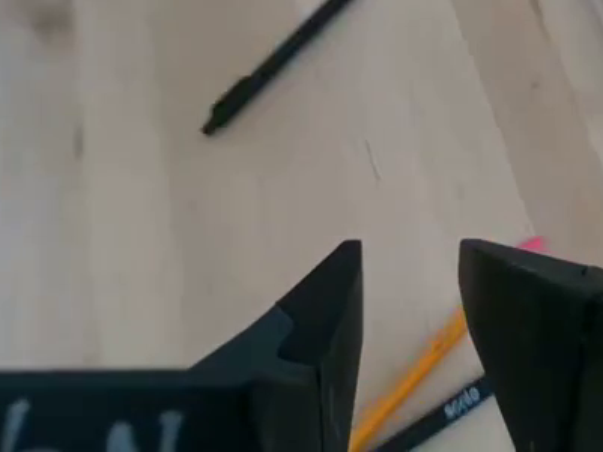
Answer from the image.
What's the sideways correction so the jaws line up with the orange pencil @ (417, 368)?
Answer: Right: 1.2cm
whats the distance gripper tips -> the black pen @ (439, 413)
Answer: 15.4cm
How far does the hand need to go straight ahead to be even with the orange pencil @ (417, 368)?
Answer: 9.3cm
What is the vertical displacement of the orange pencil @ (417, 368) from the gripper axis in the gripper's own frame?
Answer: Down: 11.4cm
